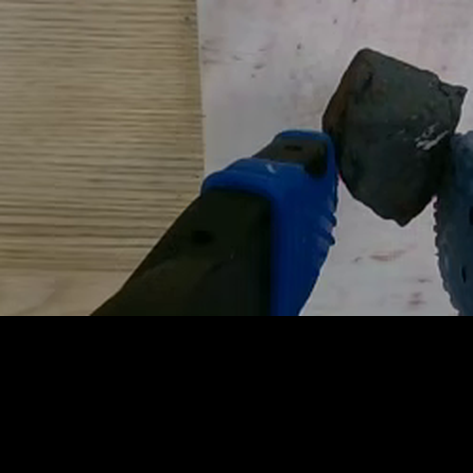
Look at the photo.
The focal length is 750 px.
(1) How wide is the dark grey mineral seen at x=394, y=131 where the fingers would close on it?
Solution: roughly 2.5 centimeters
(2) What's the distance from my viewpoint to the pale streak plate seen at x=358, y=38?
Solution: Looks like 14.2 centimeters.
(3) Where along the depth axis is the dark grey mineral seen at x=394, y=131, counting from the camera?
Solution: Roughly 13.2 centimeters from the viewpoint.
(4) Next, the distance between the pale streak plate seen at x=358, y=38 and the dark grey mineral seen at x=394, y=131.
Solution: Approximately 2.1 centimeters.
